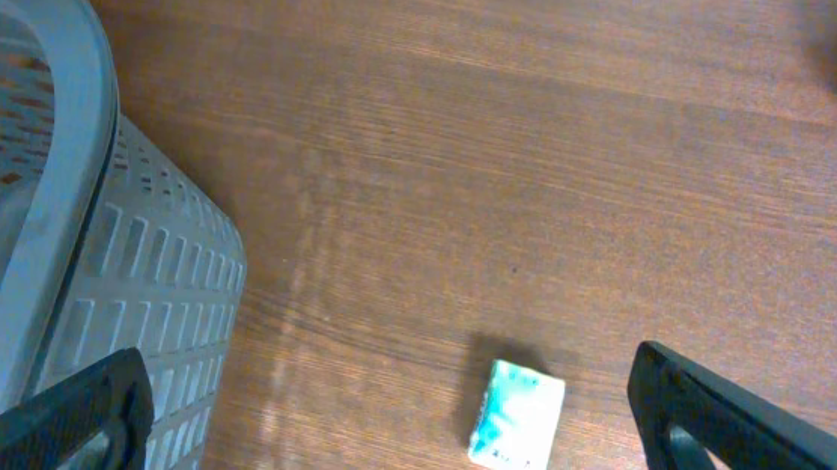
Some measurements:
How far does the grey basket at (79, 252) sit to either side of the jaws?
My estimate is 99 mm left.
Depth of the grey basket from the viewer?
The depth is 153 mm.
